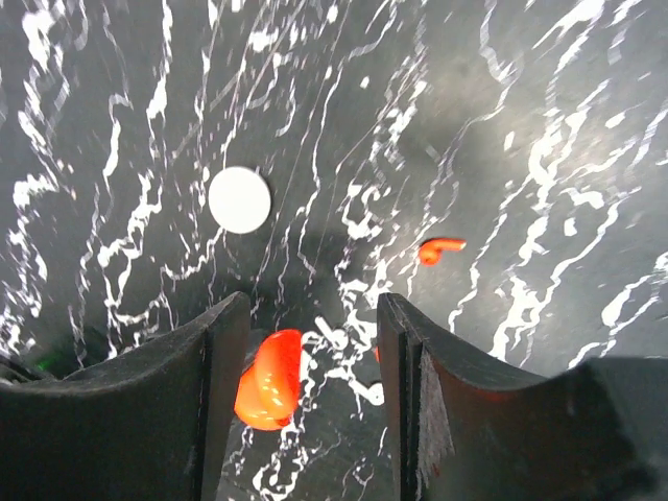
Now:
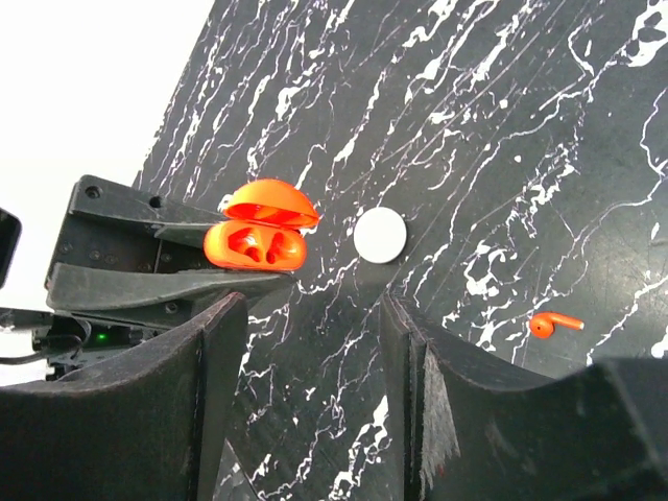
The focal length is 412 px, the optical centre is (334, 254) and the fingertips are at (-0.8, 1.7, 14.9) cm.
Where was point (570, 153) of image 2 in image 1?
[416, 70]
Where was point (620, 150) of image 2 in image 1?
[463, 61]
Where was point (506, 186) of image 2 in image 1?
[360, 117]
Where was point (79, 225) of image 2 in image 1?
out of view
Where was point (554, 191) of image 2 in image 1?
[411, 115]
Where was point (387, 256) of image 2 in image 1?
[258, 221]
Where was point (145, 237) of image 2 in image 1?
out of view
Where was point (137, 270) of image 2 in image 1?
out of view
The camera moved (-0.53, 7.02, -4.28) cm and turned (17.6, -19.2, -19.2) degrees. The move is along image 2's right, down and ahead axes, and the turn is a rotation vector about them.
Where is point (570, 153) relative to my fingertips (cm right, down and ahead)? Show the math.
In image 1: (416, 70)
Lens distortion: small
Corrected for the turn = (416, 70) rotated by (-17.6, 19.2, 19.2) degrees = (603, 253)
Shift in y = 253 - 153 = 100 px
Pixels from centre = 253 - 254 = -1 px
Depth = (focal length * move down - pixels from centre * move ahead) / shift = (412 * 7.02 - (-1) * (-4.28)) / 100 = (2892.24 - 4.28) / 100 = 2887.96 / 100 = 28.9 cm
Right of the camera = (x - centre x) * depth / focal length = (570 - 334) * 28.9 / 412 = 16.6 cm
Down from the camera = (y - centre y) * depth / focal length = (153 - 254) * 28.9 / 412 = -7.1 cm
From the fingertips = (right, down, depth) - fingertips = (16.6, -7.1, 28.9) - (-0.8, 1.7, 14.9) = (17.4, -8.8, 14.0) cm
Between the fingers? no
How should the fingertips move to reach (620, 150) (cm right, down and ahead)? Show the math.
In image 1: (463, 61)
Lens distortion: small
Corrected for the turn = (463, 61) rotated by (-17.6, 19.2, 19.2) degrees = (665, 258)
Shift in y = 258 - 150 = 108 px
Pixels from centre = 258 - 254 = 4 px
Depth = (focal length * move down - pixels from centre * move ahead) / shift = (412 * 7.02 - 4 * (-4.28)) / 108 = (2892.24 - (-17.12)) / 108 = 2909.36 / 108 = 26.9 cm
Right of the camera ≈ 18.9 cm
Down from the camera ≈ -6.9 cm
From the fingertips = (right, down, depth) - fingertips = (18.9, -6.9, 26.9) - (-0.8, 1.7, 14.9) = (19.7, -8.6, 12.0) cm
Between the fingers? no
